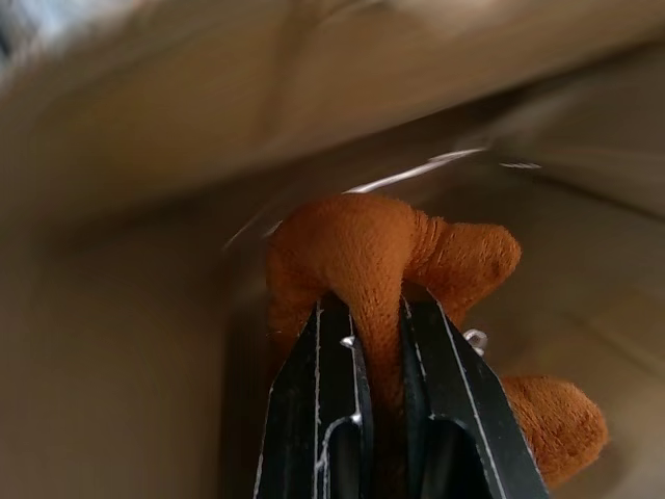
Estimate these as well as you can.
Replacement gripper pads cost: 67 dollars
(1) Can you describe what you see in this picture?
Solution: My black gripper jaws are holding a fuzzy, soft-looking item inside what looks like a cardboard box.
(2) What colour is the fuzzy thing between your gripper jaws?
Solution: Orange-brown
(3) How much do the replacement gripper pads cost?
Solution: The replacement gripper pads cost 67 dollars.
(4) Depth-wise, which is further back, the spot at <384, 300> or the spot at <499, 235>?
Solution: That's the spot at <499, 235>.
